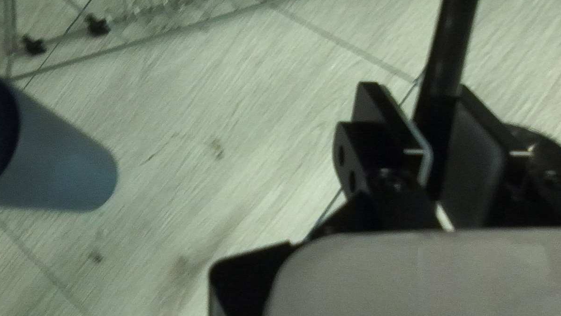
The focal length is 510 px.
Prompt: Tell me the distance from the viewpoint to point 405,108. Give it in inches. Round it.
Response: Looks like 16 in.

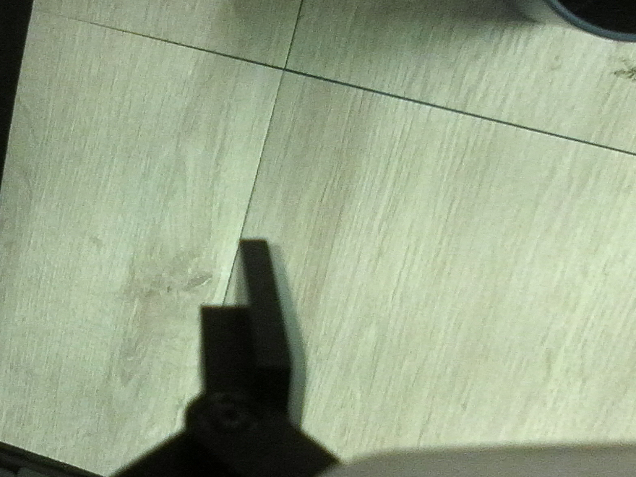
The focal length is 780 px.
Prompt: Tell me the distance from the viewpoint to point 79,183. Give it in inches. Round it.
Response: Looks like 19 in.

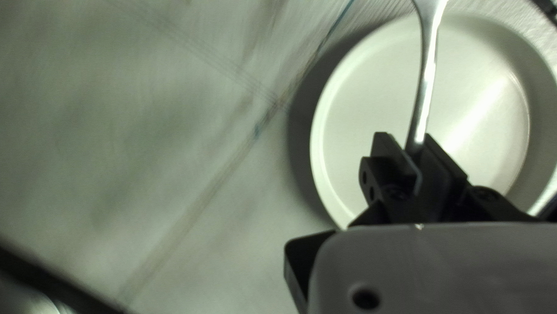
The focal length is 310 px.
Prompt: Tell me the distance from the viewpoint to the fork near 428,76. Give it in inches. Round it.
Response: Looks like 5 in.

